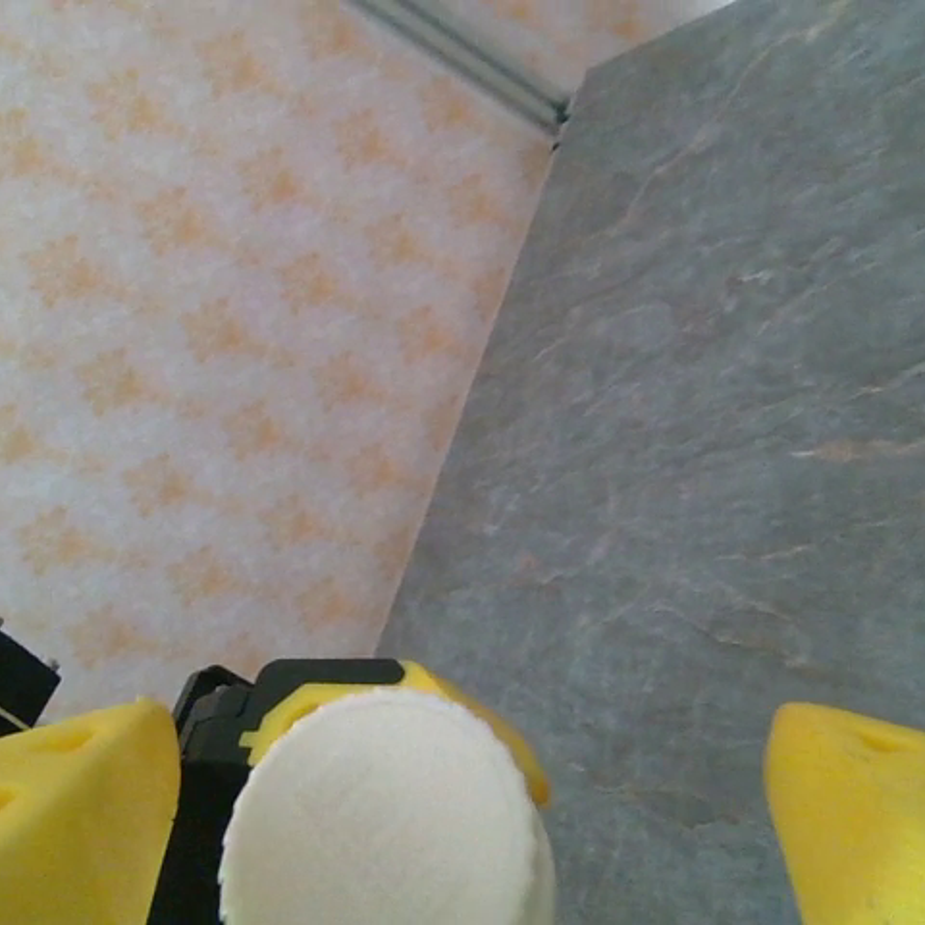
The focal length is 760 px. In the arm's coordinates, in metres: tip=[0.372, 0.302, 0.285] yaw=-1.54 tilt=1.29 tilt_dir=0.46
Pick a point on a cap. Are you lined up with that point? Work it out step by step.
Cap: pixel (384, 818)
Where the gripper would land if it went straight down: (528, 749)
Error right in the picture ≈ -0.015 m
Error up in the picture ≈ -0.008 m
Picture right, in the arm's axes = (cos(yaw), sin(yaw)) = (cos(-1.54), sin(-1.54)) = (0.031, -1.000)
Picture up, in the arm's axes = (-sin(yaw), cos(yaw)) = (1.000, 0.031)
Move = error right × picture right + error up × picture up = -0.015 × (0.031, -1.000) + (-0.008) × (1.000, 0.031) = (-0.008, 0.015) m
Goal = tip + move = (0.372, 0.302) + (-0.008, 0.015) = (0.364, 0.317) m
Distance to move = √((-0.008)² + 0.015²) = 0.017 m
Lined up (within 0.02 m)? 0.017 < 0.02, so yes
